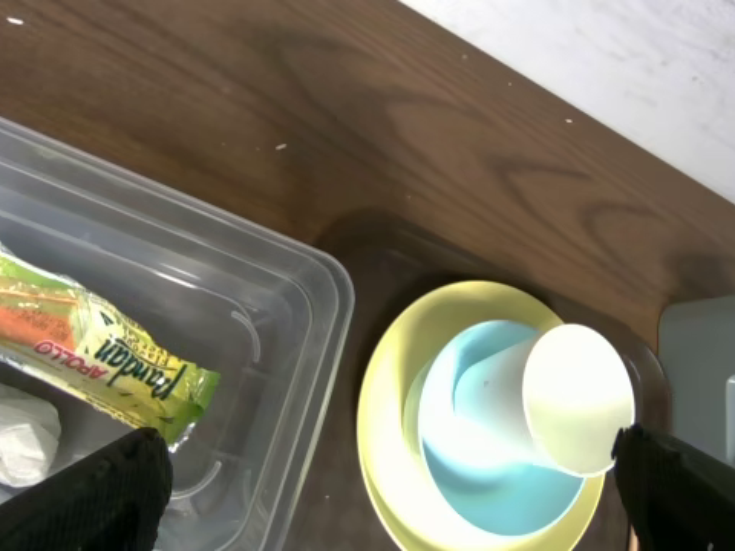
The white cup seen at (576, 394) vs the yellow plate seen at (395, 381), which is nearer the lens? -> the white cup
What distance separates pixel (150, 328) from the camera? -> 26.9 centimeters
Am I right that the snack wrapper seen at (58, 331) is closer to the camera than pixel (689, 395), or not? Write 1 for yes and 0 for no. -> 1
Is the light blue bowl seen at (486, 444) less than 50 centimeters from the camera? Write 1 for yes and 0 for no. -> 1
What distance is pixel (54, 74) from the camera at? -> 28.7 centimeters
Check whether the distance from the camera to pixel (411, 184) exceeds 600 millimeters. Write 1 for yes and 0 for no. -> 0
